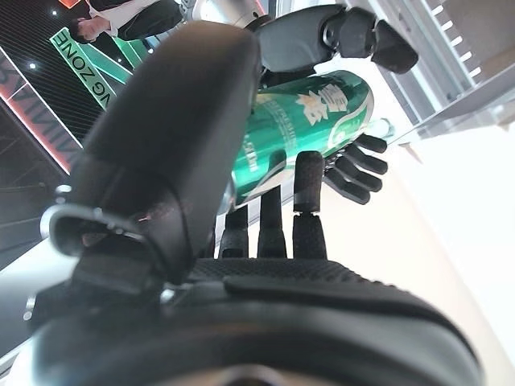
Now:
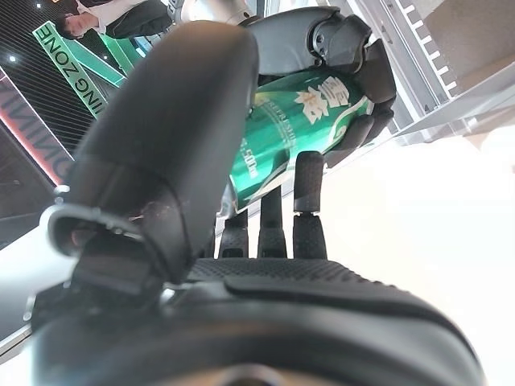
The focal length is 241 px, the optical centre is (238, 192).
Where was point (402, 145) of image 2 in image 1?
[424, 138]
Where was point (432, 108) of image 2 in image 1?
[455, 96]
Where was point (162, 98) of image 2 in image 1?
on the gripper
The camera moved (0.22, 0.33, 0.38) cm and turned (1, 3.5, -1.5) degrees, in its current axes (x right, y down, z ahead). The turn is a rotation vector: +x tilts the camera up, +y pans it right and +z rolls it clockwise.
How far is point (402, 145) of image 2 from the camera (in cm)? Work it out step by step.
Match in image 1: (424, 138)
Lens distortion: small
Without the rotation = (424, 138) rotated by (-1, -3.5, 1.5) degrees = (402, 149)
Disparity in y = 149 - 145 = 4 px, too small to triangulate
Depth ~ 27.1 cm
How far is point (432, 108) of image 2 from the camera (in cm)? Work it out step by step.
Match in image 1: (455, 96)
Lens distortion: small
Without the rotation = (455, 96) rotated by (-1, -3.5, 1.5) degrees = (431, 111)
Disparity in y = 111 - 108 = 3 px, too small to triangulate
Depth ~ 36.8 cm
